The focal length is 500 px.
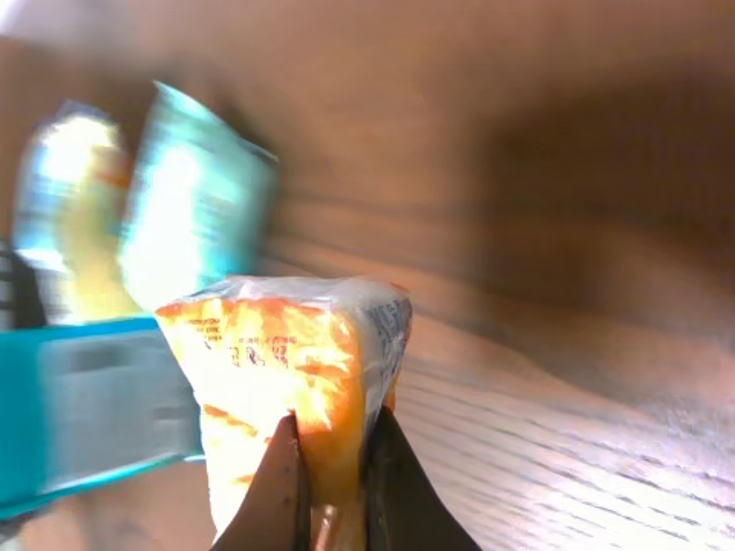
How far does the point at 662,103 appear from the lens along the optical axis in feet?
0.397

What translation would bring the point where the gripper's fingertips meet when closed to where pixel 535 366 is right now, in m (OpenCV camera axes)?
(0.056, -0.009, 0.050)

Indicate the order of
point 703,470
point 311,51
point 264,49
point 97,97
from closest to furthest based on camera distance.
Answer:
1. point 703,470
2. point 311,51
3. point 264,49
4. point 97,97

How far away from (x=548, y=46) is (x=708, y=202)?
5.7 cm

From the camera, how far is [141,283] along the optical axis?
0.254m

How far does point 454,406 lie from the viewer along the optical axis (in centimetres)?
16.4

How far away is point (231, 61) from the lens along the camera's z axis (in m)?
0.242

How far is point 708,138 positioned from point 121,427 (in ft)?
0.683

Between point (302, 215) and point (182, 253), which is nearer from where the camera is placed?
point (302, 215)

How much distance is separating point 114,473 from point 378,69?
7.36 inches

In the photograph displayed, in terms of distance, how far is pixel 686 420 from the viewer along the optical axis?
4.76 inches

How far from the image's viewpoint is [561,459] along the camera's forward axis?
141 mm

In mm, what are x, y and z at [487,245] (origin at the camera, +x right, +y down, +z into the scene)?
(35, -9, 153)

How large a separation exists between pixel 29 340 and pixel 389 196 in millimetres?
140

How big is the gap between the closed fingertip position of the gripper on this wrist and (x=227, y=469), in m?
0.026

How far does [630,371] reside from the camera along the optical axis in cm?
12.8

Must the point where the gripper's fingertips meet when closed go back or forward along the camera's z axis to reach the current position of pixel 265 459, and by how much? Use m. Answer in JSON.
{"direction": "back", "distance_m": 0.024}

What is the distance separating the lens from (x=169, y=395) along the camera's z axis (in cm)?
20.3

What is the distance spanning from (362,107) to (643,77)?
93 mm

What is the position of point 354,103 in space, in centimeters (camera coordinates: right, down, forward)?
(-0.5, -6.5, 18.7)

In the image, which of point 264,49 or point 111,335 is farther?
point 264,49

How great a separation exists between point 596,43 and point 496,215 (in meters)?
0.050

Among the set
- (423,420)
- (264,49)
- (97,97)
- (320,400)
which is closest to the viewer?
(320,400)

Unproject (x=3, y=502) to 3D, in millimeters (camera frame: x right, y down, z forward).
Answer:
(-129, 81, 164)

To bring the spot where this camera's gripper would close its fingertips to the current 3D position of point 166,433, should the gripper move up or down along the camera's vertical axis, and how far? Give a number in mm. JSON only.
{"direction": "down", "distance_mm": 33}

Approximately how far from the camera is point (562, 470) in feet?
0.462

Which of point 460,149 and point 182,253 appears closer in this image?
point 460,149
